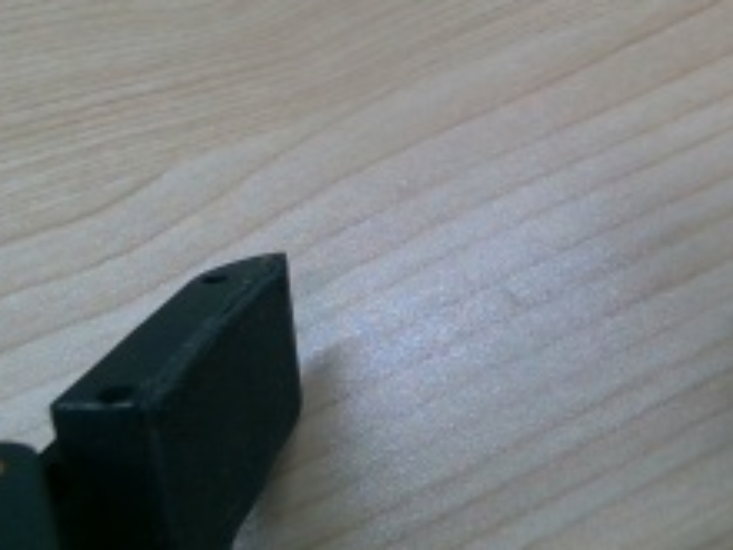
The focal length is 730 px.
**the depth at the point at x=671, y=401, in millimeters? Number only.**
97

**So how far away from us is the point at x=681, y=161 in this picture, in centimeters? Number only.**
11.4

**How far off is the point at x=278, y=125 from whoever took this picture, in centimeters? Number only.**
13.1

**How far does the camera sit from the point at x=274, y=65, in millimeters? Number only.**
138

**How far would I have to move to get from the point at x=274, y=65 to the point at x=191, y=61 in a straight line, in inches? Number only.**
0.6

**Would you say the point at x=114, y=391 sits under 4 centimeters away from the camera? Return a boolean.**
False

